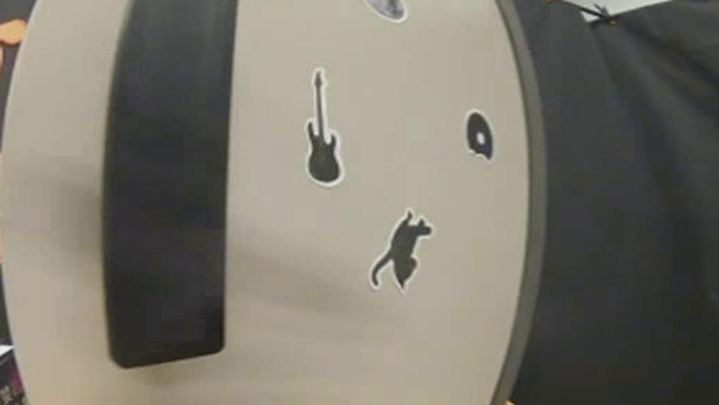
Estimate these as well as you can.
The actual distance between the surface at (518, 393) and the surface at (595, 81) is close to 82.8 cm.
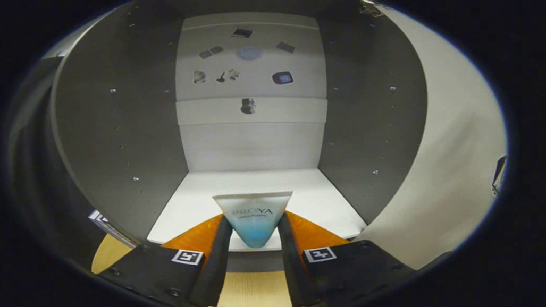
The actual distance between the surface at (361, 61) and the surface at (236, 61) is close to 27.5 cm.
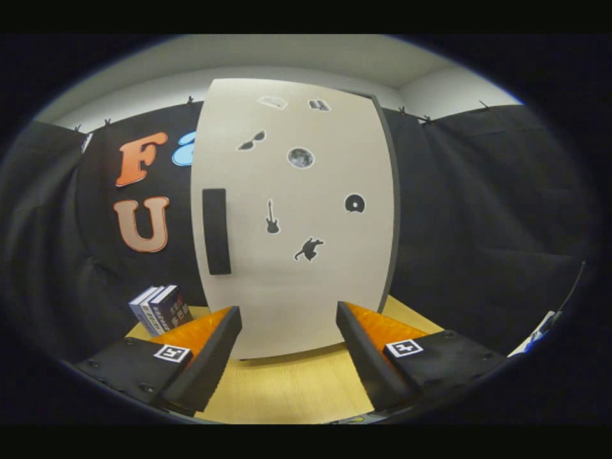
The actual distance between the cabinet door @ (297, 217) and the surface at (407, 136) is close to 94.2 cm.
